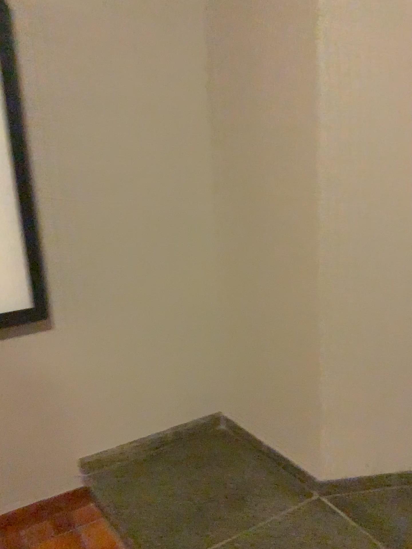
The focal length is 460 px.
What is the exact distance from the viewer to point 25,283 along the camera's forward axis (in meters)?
1.73

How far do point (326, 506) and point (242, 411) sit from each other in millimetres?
552

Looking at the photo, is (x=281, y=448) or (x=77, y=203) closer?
(x=77, y=203)

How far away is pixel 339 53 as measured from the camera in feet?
4.72

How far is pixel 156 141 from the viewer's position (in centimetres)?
189

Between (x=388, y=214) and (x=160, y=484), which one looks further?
(x=160, y=484)

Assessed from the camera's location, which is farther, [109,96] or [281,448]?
[281,448]

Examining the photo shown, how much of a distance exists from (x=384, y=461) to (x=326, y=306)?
0.67 meters

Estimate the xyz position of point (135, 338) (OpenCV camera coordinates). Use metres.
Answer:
(-0.31, 0.31, 2.00)

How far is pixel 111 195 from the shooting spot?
72.1 inches

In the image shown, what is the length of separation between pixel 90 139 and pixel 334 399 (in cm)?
135

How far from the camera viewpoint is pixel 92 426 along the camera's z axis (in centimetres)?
197

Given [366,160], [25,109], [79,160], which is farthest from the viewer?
[79,160]

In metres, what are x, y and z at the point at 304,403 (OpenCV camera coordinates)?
(0.39, 0.52, 1.77)

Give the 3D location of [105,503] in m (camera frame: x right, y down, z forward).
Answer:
(-0.38, 0.91, 1.75)

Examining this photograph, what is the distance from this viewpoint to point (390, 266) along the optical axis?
1.58 metres

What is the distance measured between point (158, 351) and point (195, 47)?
132cm

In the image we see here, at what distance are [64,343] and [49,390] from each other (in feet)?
0.66

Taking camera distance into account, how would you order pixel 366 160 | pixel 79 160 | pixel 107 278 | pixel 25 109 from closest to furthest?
pixel 366 160, pixel 25 109, pixel 79 160, pixel 107 278

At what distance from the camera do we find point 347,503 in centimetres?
169

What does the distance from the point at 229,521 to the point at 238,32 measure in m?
1.82

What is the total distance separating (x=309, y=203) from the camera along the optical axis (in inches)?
62.0

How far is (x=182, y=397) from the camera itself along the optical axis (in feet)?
7.07
